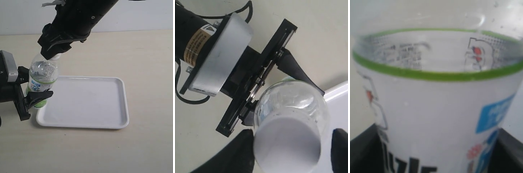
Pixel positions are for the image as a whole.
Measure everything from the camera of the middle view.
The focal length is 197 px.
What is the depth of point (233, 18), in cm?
15.7
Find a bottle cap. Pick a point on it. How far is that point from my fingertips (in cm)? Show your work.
Where the fingertips would meet: at (293, 144), depth ≈ 12.0 cm
Bottle cap: at (287, 149), depth ≈ 10.2 cm
Forward = object depth - fingertip depth = 10.2 - 12.0 = -1.8 cm
Right of the fingertips ≈ -0.4 cm
Down from the fingertips ≈ -0.3 cm
Total distance = √(forward² + right² + down²) = √((-1.8)² + (-0.4)² + (-0.3)²) = 1.9 cm
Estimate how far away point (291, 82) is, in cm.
16.8
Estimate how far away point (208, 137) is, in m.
0.361
